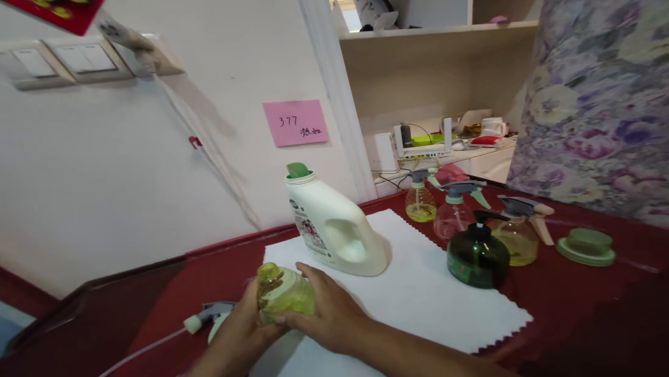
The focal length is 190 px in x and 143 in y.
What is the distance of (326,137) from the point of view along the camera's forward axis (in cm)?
51.6

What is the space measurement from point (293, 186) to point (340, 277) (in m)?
0.250

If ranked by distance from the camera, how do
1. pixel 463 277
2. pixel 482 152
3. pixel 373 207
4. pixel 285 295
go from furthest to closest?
pixel 482 152
pixel 373 207
pixel 285 295
pixel 463 277

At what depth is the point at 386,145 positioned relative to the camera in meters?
0.602

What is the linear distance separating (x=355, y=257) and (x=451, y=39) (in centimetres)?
135.7

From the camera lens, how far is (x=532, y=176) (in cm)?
50.3

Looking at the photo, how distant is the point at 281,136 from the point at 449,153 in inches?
24.79

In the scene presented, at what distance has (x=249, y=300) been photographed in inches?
11.74

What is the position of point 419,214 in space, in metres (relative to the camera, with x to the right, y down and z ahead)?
(0.228, 0.092, 0.514)

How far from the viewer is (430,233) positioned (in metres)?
0.454

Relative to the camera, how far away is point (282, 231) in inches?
25.02

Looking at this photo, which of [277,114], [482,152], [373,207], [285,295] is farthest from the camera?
[482,152]

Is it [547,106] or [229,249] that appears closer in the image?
[547,106]

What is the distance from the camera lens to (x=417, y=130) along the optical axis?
2.840 feet

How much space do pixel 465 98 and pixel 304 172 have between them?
1196mm

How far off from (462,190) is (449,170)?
368 millimetres

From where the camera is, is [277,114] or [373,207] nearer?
[277,114]

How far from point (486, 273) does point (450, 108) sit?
1.095m

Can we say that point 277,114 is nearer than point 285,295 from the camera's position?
No

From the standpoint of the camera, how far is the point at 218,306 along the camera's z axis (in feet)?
1.340

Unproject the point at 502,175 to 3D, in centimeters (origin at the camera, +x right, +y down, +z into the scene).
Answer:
(73.3, -7.6, 79.8)

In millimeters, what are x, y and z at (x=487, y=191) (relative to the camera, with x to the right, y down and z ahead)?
(487, 10, 587)

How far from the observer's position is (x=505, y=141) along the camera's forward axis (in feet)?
2.323
